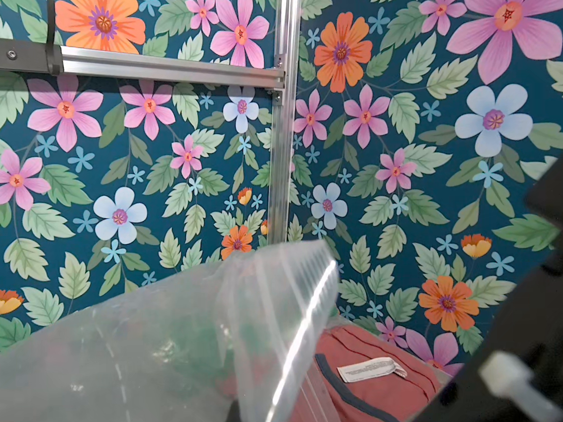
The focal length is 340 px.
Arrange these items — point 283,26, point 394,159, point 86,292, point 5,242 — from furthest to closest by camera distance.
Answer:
point 283,26 > point 394,159 > point 86,292 > point 5,242

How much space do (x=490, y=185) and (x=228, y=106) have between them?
43.1 cm

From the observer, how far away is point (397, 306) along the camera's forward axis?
24.18 inches

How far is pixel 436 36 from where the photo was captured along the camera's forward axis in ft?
1.646

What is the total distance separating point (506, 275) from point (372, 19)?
412mm

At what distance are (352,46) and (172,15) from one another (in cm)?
29.4

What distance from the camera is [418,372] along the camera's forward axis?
472 mm

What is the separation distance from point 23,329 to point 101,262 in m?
0.134

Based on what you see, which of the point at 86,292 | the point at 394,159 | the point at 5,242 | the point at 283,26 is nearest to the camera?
the point at 5,242

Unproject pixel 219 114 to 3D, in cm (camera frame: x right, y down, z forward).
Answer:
(-11.4, -16.1, 60.4)

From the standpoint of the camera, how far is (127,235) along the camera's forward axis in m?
0.532

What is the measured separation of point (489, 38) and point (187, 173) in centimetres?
47.3

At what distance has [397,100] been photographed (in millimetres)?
553

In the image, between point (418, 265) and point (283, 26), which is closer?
point (418, 265)

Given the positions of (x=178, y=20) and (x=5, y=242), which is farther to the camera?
(x=178, y=20)

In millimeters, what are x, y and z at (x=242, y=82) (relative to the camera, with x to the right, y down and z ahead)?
(-71, -211, 597)

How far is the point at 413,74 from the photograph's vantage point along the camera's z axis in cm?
53.0

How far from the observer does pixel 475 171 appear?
0.500 m

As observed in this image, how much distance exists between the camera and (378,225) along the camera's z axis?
60.9cm

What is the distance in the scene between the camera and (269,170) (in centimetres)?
71.7

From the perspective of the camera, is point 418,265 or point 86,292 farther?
point 418,265

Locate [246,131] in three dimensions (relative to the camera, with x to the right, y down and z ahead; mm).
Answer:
(-71, -143, 653)

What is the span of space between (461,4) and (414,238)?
1.033 ft
